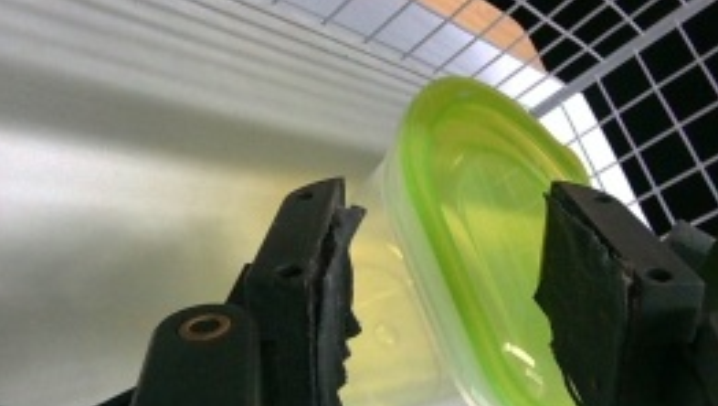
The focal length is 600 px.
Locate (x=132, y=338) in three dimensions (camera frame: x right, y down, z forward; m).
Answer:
(-0.049, 0.029, 0.131)

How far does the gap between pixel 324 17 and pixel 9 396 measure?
184 millimetres

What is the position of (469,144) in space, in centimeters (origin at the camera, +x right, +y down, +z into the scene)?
(3.0, -1.6, 15.9)

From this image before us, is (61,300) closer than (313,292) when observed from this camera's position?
No

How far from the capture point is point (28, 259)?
0.12 metres

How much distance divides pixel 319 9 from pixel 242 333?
20.8 cm

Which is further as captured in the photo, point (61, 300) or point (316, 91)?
point (316, 91)

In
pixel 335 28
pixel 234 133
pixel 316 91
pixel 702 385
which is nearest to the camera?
pixel 702 385

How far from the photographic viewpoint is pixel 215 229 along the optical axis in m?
0.16

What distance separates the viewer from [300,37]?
0.23 metres

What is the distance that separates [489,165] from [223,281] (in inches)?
3.02

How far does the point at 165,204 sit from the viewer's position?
0.15 metres

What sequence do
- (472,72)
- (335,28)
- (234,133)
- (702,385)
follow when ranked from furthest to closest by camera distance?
(472,72) → (335,28) → (234,133) → (702,385)

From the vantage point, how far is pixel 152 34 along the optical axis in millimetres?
176

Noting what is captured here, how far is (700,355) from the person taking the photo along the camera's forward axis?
67 mm

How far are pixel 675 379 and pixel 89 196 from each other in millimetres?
124

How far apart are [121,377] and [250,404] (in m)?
0.08

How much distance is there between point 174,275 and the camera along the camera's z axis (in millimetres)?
145

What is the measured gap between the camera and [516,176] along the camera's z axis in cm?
16.6

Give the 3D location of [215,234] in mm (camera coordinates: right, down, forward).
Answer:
(-38, 8, 159)

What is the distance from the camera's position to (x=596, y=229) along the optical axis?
0.286ft

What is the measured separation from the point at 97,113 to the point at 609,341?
128 mm
